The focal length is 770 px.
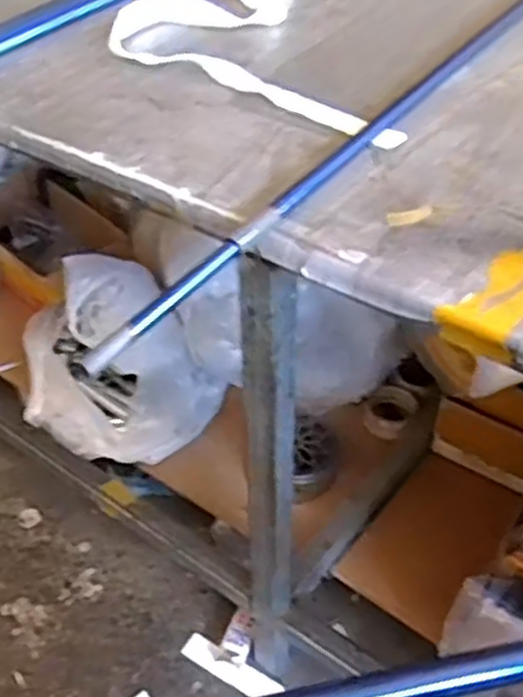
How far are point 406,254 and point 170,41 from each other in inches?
16.01

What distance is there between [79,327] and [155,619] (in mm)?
473

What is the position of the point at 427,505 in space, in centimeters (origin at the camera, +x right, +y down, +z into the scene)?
(26.1, 24.9, 121.4)

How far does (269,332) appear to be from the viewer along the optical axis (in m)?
0.647

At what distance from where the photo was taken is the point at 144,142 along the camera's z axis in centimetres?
63.6

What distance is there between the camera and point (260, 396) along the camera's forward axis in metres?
0.706

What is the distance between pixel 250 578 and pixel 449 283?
0.619m

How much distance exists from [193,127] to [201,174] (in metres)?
0.076

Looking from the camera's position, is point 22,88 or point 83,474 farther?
point 83,474

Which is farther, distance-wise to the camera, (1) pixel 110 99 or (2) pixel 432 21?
(2) pixel 432 21

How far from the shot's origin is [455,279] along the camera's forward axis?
50.7 centimetres

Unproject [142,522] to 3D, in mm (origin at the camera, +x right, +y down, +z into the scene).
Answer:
(-174, 254, 1096)

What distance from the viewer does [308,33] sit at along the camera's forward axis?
787 millimetres

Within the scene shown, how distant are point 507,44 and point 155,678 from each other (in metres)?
0.920

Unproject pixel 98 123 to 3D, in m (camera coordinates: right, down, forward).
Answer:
(-0.140, -0.192, 0.669)

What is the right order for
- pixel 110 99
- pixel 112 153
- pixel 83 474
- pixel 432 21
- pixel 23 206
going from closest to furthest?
pixel 112 153, pixel 110 99, pixel 432 21, pixel 83 474, pixel 23 206

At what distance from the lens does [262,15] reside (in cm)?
81.4

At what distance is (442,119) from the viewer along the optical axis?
2.156 feet

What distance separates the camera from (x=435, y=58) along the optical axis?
748 mm

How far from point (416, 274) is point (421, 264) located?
10 mm

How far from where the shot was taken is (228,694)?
109.2 cm

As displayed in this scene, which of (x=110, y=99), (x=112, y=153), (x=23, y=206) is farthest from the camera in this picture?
(x=23, y=206)

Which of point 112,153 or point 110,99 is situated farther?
point 110,99
